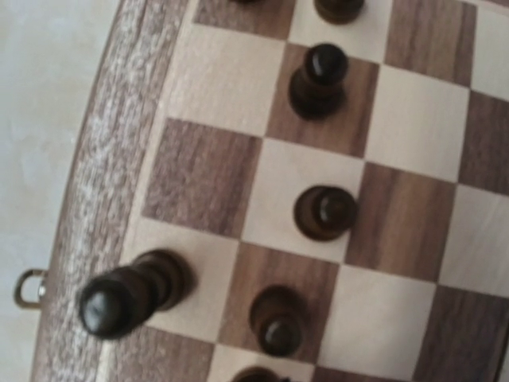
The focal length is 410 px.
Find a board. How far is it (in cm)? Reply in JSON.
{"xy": [196, 158], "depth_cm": 11.7}
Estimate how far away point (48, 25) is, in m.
0.147
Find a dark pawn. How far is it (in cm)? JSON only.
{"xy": [121, 298], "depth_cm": 6.9}
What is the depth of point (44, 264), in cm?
14.0
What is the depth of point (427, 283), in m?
0.113
